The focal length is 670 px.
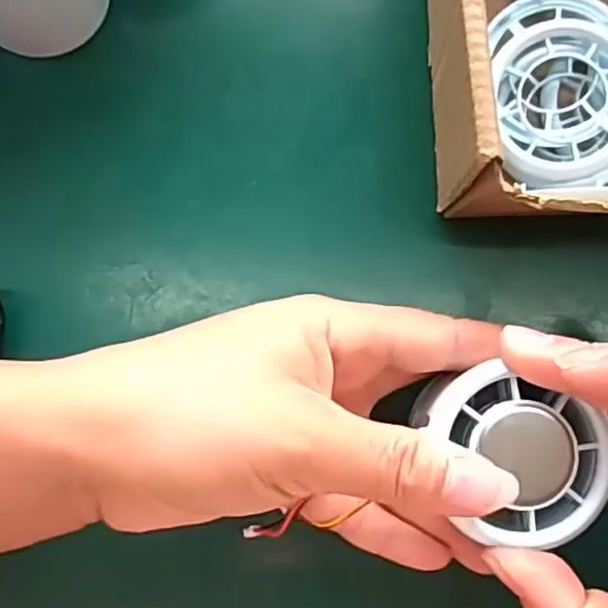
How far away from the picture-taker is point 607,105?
23.7 centimetres

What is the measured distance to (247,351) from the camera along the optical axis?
184 mm

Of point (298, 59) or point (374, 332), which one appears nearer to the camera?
point (374, 332)

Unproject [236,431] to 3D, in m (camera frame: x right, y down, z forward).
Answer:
(-0.016, 0.032, 0.169)

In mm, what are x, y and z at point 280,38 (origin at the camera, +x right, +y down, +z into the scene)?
(-9, -105, 266)

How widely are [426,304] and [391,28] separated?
111mm

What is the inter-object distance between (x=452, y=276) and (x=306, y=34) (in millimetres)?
112

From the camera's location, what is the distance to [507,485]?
0.179 metres

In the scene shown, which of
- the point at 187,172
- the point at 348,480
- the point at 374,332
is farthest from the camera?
the point at 187,172

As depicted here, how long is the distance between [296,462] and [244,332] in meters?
0.041

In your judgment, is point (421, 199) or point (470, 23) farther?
point (421, 199)

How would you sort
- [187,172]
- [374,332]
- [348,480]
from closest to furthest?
[348,480], [374,332], [187,172]

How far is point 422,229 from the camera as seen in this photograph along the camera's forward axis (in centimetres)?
25.6

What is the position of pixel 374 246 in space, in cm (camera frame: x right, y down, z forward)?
(2.8, -2.2, 25.7)

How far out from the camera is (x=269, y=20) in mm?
267

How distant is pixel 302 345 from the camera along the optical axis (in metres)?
0.192

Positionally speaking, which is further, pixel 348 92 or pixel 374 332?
pixel 348 92

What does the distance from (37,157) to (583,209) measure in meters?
0.195

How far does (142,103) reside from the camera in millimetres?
258

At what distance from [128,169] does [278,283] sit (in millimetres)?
70

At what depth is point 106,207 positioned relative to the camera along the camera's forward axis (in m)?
0.255

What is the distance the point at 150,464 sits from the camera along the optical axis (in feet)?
0.552

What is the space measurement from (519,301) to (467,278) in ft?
0.073
